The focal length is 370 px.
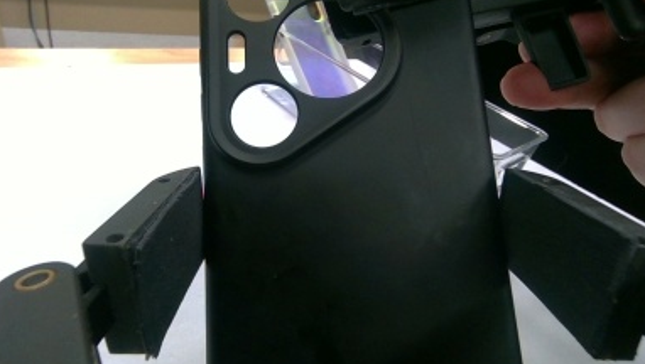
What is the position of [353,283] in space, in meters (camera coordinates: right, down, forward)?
(0.007, 0.024, 0.085)

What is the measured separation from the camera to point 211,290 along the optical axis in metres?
0.087

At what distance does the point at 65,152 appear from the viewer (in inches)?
9.55

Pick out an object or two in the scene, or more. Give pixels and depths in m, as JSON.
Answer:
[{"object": "case", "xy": [352, 235], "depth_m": 0.086}]

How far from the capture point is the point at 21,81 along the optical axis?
11.73 inches

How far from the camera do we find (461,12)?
0.308 feet

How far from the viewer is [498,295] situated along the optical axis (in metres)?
0.086

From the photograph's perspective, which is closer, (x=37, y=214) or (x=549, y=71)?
(x=549, y=71)

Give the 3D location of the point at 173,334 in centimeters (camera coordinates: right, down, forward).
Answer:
(-6.8, 7.0, 16.4)

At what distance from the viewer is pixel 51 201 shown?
207mm

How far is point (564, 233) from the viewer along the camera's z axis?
0.072m

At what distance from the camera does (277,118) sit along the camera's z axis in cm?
35.7

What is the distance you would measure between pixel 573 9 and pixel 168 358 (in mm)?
215

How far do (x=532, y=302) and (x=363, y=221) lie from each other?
0.701 feet

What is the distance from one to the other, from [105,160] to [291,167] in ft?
0.706

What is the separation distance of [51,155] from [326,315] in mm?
242

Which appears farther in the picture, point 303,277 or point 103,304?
point 303,277

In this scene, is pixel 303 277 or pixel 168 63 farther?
pixel 168 63
